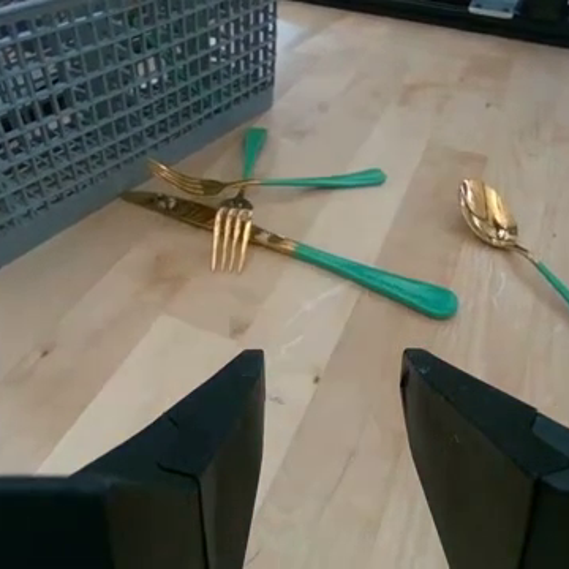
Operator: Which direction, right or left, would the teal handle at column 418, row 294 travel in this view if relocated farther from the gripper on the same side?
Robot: Right
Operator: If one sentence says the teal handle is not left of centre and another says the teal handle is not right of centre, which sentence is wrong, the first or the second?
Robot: The second
